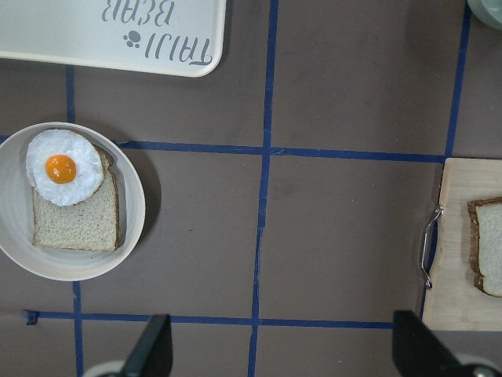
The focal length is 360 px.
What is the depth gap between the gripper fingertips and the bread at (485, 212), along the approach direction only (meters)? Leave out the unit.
0.303
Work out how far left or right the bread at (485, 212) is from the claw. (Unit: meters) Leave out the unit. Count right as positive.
0.284
